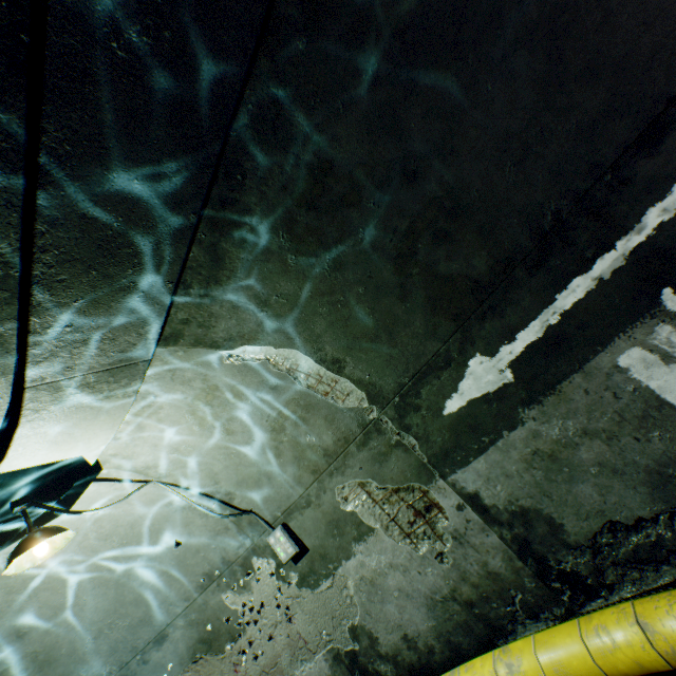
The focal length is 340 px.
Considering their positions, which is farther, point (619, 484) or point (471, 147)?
point (619, 484)

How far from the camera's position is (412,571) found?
12.9 feet

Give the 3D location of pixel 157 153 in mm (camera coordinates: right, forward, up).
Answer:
(-917, 1721, 938)

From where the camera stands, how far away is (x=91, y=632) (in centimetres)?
417

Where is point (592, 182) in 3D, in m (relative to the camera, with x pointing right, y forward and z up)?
(1.81, 2.40, 1.11)

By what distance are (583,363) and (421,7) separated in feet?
8.85

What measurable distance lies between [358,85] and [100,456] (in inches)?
160

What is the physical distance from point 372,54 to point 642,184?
2.00 metres

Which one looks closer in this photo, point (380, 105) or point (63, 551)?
point (380, 105)

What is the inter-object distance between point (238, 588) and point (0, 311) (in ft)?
14.9

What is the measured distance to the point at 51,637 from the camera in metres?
3.98

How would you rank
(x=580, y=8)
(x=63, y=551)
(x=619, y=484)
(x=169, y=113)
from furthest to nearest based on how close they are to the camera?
(x=63, y=551) → (x=619, y=484) → (x=580, y=8) → (x=169, y=113)

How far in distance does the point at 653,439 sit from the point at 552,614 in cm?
200

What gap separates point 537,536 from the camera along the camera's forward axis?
318cm

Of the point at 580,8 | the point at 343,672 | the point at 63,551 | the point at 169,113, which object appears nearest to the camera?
the point at 169,113

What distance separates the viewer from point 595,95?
2219 millimetres

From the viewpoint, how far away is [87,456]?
3.18m

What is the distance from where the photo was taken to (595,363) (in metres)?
2.67

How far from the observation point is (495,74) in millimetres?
2215

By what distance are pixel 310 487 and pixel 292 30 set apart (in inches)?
174

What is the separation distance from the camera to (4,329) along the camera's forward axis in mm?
1914

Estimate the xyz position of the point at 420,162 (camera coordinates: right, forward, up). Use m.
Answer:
(0.61, 2.51, 1.30)

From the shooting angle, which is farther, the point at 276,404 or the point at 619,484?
the point at 276,404
